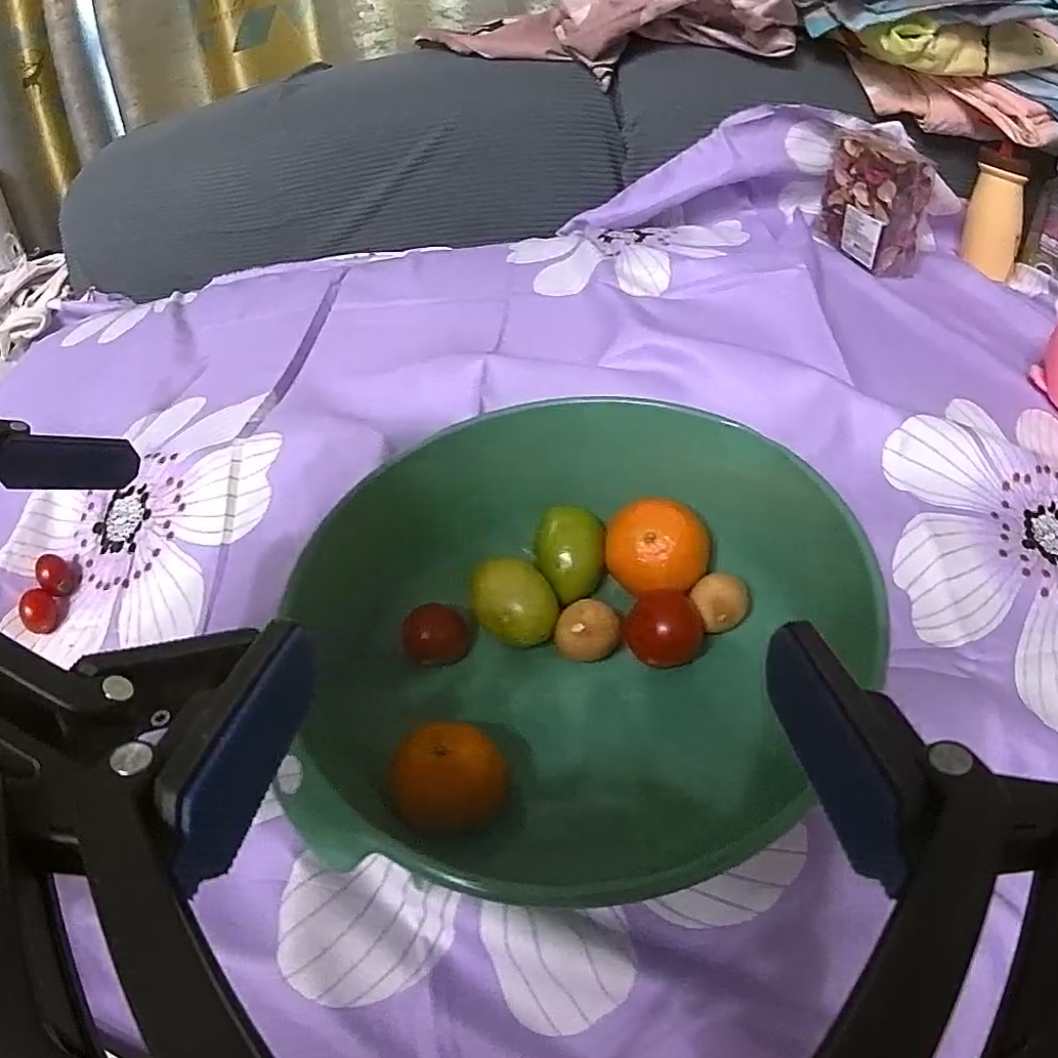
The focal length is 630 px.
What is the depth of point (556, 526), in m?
0.28
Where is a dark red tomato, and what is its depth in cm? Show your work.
Position in the image: (661, 623)
Edge pixels: (623, 628), (704, 628)
Apparent size = 704 − 623 = 81 px
True size ≈ 3.2 cm
Distance from the camera = focal length × true size ÷ apparent size = 630 × 3.2 ÷ 81 = 24.9 cm
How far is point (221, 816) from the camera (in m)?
0.07
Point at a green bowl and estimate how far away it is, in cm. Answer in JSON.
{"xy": [649, 780], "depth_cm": 21.3}
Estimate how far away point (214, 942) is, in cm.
14.4
